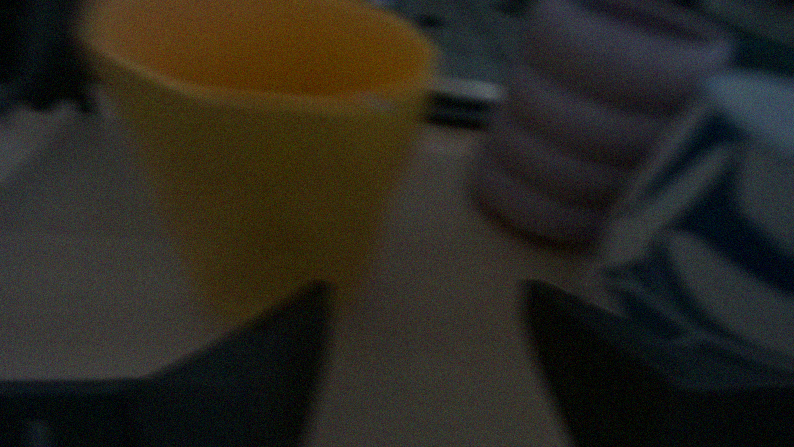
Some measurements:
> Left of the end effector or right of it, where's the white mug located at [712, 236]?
Right, no doubt.
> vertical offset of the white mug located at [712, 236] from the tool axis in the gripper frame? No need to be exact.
2 cm up in the tool frame.
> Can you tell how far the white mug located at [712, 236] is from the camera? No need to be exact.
Estimated at 10 cm.
